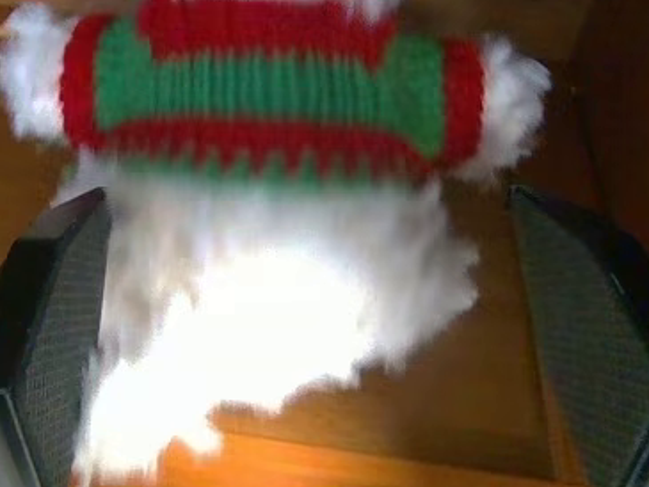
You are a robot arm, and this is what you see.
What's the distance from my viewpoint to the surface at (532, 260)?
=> It's about 0.112 metres away.
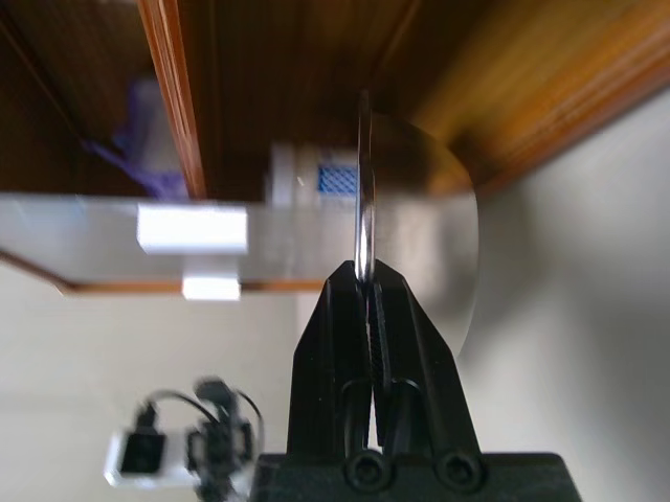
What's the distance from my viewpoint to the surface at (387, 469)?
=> It's about 0.058 metres away.
